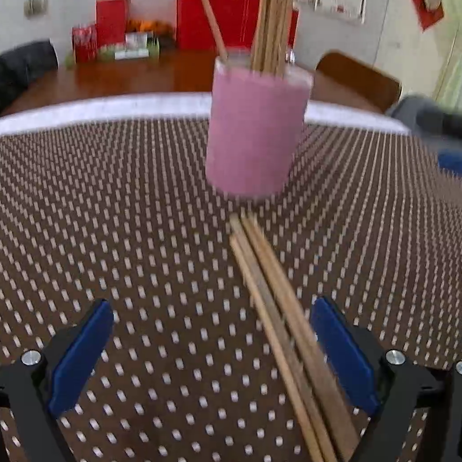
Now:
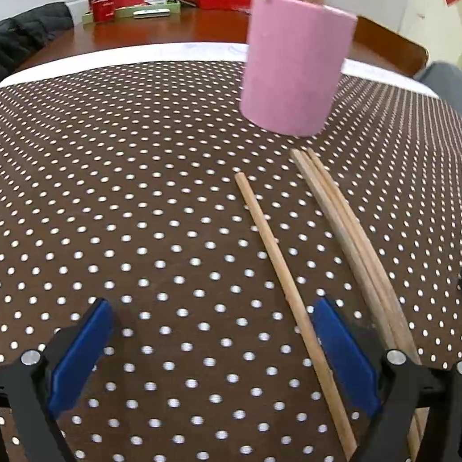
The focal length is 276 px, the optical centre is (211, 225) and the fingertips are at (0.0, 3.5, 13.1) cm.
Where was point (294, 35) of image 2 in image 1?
[251, 111]
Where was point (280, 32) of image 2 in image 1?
[238, 108]
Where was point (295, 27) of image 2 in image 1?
[251, 104]
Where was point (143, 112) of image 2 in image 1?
[119, 174]
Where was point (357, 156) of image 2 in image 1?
[314, 212]
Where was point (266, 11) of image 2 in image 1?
[224, 88]
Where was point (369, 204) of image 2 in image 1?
[322, 260]
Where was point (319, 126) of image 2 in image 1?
[279, 185]
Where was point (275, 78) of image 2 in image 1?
[235, 149]
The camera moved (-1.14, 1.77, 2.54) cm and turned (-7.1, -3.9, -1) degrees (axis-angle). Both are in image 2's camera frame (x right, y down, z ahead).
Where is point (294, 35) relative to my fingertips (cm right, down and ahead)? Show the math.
Same point in image 1: (251, 111)
Lens distortion: too large to triangulate
Depth by eye ≈ 14.1 cm
Right of the camera ≈ 5.4 cm
Down from the camera ≈ -12.3 cm
From the fingertips = (right, down, depth) - fingertips = (5.4, -12.3, 14.1) - (0.0, 3.5, 13.1) = (5.4, -15.8, 1.0) cm
If I closed now, would that point be between the fingertips? no
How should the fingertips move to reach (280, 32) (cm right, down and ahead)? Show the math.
Same point in image 1: (238, 108)
Lens distortion: too large to triangulate
Depth by eye ≈ 14.5 cm
Right of the camera ≈ 4.6 cm
Down from the camera ≈ -12.8 cm
From the fingertips = (right, down, depth) - fingertips = (4.6, -12.8, 14.5) - (0.0, 3.5, 13.1) = (4.6, -16.3, 1.4) cm
If I closed now, would that point be between the fingertips? no
